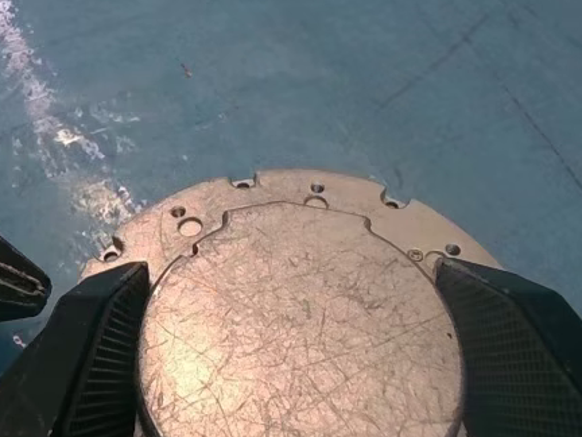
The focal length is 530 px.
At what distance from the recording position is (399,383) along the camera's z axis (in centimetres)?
8.6

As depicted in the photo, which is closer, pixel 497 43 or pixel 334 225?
pixel 334 225

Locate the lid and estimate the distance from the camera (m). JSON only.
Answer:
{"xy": [298, 363], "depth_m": 0.087}

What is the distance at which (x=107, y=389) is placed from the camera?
0.245 feet

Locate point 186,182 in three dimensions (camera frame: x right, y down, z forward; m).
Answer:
(-0.033, -0.011, 0.170)

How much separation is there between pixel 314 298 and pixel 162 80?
13.0 cm

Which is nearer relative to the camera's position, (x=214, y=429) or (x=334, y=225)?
(x=214, y=429)

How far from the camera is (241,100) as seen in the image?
0.631 ft

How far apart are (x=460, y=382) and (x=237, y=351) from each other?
36mm

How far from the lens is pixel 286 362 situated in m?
0.087

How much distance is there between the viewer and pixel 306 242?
0.104 m

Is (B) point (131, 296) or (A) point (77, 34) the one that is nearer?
(B) point (131, 296)

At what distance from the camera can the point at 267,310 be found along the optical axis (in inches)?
3.67

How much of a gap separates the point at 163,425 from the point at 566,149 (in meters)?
0.168

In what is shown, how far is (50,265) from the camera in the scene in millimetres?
149

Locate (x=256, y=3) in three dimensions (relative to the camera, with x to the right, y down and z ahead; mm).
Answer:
(-14, -91, 224)

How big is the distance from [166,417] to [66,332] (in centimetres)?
2.0

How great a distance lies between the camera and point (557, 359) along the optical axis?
71 millimetres
